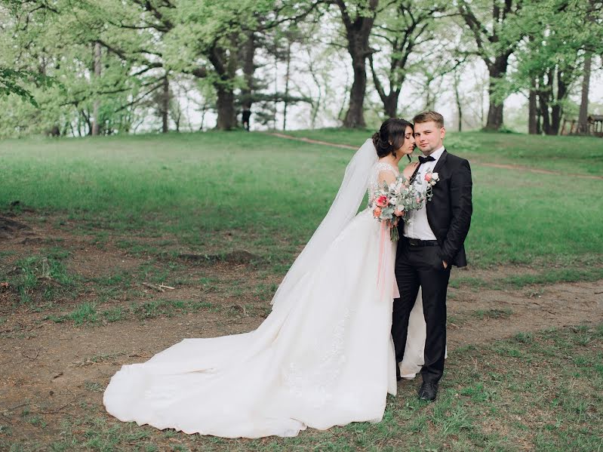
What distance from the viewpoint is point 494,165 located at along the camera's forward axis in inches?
995

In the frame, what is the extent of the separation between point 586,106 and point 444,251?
40.2 metres

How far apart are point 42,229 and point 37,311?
14.0ft

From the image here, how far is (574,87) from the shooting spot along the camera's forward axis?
4911 cm

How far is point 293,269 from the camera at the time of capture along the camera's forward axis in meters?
5.71

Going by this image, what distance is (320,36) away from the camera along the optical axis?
1870 inches

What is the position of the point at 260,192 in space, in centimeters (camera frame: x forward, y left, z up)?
(1653, 113, 92)

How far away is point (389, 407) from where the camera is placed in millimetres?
5025

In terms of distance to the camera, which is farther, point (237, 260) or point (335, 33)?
point (335, 33)

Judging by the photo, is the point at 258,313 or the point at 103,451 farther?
the point at 258,313

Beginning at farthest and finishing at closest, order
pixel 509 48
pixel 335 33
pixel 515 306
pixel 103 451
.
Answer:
pixel 335 33 > pixel 509 48 > pixel 515 306 > pixel 103 451

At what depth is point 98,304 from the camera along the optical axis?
741 cm

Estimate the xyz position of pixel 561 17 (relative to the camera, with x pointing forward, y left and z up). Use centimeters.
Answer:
(2080, -895, 718)

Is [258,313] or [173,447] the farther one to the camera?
[258,313]

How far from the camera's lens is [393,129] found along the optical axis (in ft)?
17.5

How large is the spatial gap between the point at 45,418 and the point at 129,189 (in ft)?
38.7

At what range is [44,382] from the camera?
16.9 feet

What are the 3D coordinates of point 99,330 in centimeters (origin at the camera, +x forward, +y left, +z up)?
(654, 222, -114)

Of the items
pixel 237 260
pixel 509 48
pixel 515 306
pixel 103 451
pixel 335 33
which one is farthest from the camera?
pixel 335 33

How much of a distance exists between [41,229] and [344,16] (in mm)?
24826

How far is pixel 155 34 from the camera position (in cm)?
3187

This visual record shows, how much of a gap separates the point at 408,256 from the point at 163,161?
18549 millimetres

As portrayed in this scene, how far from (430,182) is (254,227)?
7.89 meters
